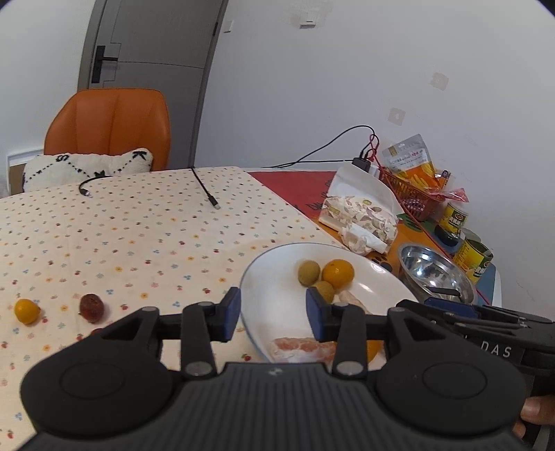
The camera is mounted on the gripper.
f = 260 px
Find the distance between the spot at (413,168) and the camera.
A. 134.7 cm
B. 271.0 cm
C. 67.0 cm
C

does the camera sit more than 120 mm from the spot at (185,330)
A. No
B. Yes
A

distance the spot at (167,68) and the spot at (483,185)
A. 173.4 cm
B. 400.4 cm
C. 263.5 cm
A

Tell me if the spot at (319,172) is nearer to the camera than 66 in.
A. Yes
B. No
A

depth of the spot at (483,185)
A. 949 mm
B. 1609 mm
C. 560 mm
C

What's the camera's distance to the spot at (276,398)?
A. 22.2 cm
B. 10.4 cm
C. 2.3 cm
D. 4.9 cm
D

